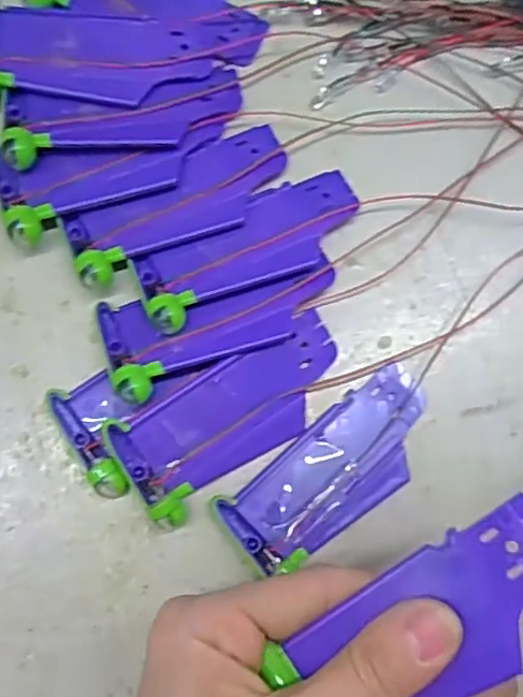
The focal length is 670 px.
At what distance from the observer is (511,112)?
0.910 feet

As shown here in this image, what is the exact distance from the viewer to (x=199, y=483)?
241 mm

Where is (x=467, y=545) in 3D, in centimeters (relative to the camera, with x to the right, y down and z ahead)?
(5.7, 5.4, 18.4)

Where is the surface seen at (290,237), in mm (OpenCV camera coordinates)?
(11, -42, 257)

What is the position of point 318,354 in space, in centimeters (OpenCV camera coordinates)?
(2.2, 0.3, 25.5)

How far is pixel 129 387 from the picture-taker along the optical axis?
0.759 ft

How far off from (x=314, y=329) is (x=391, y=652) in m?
0.121

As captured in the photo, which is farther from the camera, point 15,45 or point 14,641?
point 15,45

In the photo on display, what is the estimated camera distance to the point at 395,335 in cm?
26.2

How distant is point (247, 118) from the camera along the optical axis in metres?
0.272

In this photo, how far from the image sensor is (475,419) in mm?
258

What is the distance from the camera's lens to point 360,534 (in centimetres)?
24.8

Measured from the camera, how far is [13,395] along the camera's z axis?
0.248 meters

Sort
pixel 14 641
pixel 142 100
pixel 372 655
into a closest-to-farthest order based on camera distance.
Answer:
pixel 372 655
pixel 14 641
pixel 142 100

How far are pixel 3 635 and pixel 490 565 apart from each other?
0.166 m

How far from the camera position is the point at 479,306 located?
26.3 cm

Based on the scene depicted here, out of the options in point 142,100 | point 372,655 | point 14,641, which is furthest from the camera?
point 142,100

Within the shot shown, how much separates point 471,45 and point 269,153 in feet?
0.323

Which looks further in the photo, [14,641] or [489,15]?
[489,15]

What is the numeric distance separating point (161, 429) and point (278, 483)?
0.047m

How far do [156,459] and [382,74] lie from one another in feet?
0.585

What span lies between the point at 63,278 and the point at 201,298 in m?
0.056

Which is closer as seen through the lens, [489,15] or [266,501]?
[266,501]
